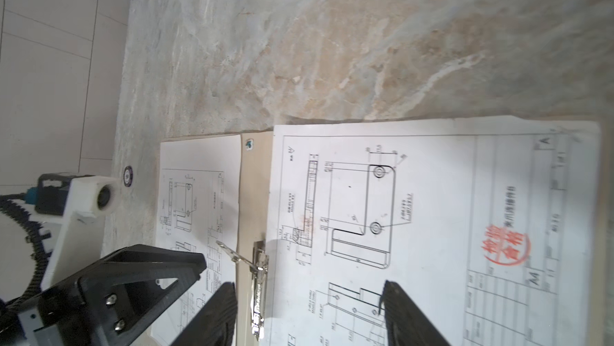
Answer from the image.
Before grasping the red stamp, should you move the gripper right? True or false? True.
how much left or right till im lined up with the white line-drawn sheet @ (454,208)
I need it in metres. 0.099 metres right.
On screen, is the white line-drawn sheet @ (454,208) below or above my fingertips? Above.
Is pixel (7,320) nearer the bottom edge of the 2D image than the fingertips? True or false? True.
